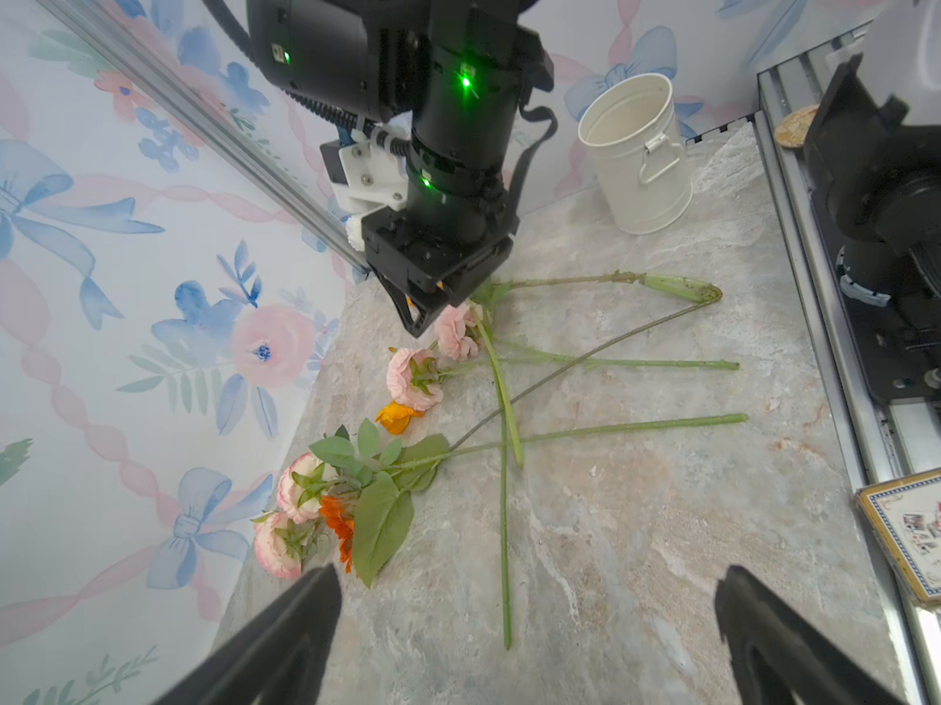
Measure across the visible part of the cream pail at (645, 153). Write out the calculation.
Real span: about 8.5 cm
Endpoints: (593, 165), (681, 146)
Span in pixels = sqrt((681 - 593)^2 + (165 - 146)^2) = 90 px
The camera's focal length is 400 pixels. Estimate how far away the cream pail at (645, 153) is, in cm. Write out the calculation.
Depth = focal length * real span / span in pixels = 400 * 8.5 / 90 = 37.8 cm
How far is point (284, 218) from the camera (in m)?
0.716
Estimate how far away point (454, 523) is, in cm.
40.8
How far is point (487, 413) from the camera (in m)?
0.455
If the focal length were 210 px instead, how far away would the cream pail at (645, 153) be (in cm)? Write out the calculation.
Depth = focal length * real span / span in pixels = 210 * 8.5 / 90 = 19.8 cm
